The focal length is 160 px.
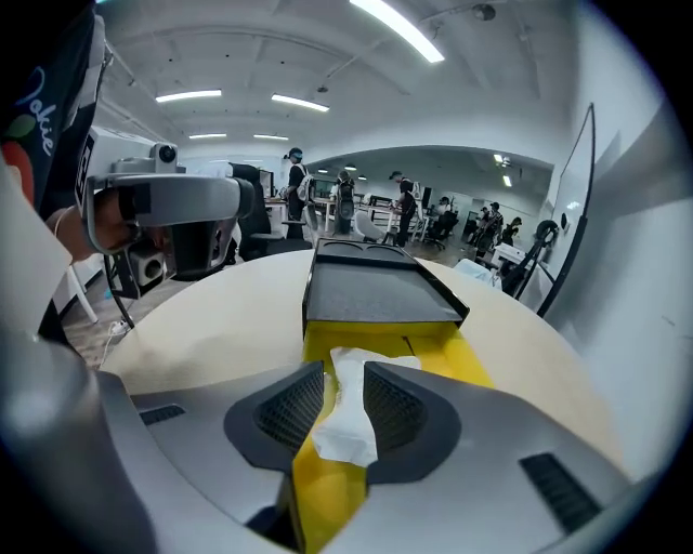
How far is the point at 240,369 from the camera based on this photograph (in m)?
0.17

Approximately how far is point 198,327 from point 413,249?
3.71m

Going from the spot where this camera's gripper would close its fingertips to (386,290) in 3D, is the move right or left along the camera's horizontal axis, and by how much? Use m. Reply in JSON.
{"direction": "right", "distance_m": 0.071}

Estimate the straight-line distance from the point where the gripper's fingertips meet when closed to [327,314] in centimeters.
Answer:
8.3

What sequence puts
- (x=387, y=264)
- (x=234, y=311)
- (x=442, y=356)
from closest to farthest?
(x=442, y=356), (x=234, y=311), (x=387, y=264)

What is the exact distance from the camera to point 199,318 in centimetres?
21.6

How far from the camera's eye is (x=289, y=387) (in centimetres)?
7.1

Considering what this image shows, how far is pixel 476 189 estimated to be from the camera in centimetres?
358.0

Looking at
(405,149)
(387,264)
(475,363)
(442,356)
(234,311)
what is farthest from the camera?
(405,149)

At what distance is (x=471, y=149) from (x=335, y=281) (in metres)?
3.35

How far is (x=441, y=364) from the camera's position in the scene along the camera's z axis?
196 millimetres

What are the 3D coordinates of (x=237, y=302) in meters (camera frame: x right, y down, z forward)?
(-0.195, 0.043, 0.268)

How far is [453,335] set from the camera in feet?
0.68

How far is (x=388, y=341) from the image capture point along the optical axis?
0.22m

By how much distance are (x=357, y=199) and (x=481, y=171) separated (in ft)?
11.91

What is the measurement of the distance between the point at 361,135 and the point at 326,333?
4942 millimetres

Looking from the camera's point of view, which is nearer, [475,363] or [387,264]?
[475,363]

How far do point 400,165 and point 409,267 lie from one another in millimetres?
5193

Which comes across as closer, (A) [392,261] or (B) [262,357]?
(B) [262,357]

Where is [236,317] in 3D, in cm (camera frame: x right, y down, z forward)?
(-17.7, 6.3, 23.8)

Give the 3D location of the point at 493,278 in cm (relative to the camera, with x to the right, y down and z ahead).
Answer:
(104.1, -0.3, 91.0)

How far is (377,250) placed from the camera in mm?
344

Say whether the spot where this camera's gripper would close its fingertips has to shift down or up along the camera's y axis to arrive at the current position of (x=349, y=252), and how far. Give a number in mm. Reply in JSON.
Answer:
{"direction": "up", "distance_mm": 104}

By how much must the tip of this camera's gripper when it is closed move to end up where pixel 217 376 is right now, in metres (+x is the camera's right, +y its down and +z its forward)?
(-0.146, 0.064, 0.044)

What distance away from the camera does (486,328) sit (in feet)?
0.95

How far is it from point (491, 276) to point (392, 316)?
46.78 inches

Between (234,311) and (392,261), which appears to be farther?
(392,261)
